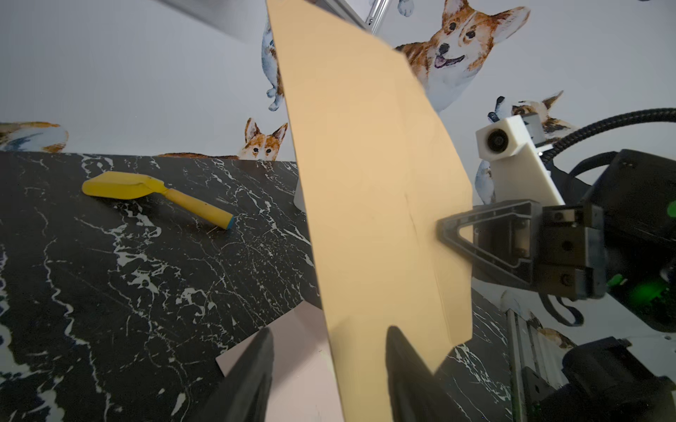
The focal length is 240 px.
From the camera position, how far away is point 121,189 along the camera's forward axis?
1.068 feet

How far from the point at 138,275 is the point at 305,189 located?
274 millimetres

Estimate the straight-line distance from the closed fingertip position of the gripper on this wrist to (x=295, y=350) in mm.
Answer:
211

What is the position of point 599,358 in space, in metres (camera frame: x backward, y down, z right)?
(-0.305, 0.185, 0.348)

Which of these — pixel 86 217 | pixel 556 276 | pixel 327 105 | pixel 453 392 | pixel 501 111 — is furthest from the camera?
pixel 501 111

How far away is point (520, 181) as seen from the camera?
210 millimetres

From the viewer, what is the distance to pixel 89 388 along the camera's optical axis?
0.595ft

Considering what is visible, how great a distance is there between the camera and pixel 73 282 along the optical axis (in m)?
0.23

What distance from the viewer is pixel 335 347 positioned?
0.10m

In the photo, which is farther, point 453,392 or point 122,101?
point 122,101

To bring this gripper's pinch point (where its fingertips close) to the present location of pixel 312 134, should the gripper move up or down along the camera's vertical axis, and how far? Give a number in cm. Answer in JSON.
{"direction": "up", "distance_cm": 8.1}

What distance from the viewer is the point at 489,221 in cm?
19.6

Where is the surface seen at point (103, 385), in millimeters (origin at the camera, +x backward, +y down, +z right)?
(-186, 133, -179)

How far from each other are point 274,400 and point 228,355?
6.1cm

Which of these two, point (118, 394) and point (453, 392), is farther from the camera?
point (453, 392)

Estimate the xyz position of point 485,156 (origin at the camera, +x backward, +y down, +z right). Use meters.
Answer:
(-0.226, -0.044, 0.148)

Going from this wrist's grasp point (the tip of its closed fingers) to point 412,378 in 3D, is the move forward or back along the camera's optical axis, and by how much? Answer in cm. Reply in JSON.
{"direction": "back", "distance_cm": 2.8}

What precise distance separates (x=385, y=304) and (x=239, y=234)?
0.32 meters

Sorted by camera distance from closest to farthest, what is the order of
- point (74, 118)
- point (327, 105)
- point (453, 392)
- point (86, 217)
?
1. point (327, 105)
2. point (86, 217)
3. point (453, 392)
4. point (74, 118)

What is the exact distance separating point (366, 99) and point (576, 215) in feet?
0.57

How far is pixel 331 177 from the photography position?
0.11 metres

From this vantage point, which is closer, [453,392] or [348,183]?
[348,183]

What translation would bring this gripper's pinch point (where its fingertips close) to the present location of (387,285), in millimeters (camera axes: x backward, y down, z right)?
(-41, -8, 32)

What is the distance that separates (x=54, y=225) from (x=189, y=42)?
35.6cm

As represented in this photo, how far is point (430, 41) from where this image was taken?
669 mm

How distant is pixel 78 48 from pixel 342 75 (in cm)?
45.6

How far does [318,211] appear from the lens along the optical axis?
10.6 cm
